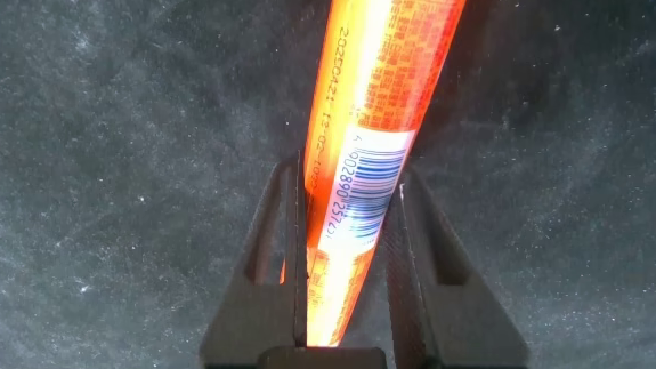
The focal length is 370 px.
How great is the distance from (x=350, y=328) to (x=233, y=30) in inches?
5.20

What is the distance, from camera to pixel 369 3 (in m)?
0.077

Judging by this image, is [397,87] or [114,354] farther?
[114,354]

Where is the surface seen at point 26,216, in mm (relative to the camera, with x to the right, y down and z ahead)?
(-116, 12, 137)

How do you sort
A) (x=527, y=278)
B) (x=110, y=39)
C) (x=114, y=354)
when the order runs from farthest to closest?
1. (x=114, y=354)
2. (x=527, y=278)
3. (x=110, y=39)

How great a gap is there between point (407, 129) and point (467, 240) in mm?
63

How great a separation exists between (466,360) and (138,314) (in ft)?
0.511

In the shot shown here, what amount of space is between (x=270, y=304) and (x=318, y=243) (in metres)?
0.037

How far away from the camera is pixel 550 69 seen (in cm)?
10.1

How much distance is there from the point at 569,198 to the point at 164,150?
0.133 metres

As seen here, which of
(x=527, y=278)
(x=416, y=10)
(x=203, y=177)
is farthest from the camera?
(x=527, y=278)

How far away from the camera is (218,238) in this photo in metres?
0.140

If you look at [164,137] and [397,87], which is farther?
[164,137]

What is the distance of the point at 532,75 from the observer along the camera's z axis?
4.01 inches

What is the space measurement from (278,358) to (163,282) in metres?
0.113

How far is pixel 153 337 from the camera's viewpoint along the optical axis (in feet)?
0.591

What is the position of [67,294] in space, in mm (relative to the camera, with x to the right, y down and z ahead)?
(-119, 50, 163)

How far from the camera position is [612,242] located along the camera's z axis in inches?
5.28

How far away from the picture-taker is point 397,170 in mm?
100

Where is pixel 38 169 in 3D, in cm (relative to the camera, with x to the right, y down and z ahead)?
(-10.1, -0.5, 12.4)

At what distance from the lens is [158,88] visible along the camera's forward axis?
4.18 inches

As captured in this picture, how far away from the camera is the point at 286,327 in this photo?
7.2cm

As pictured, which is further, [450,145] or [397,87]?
[450,145]
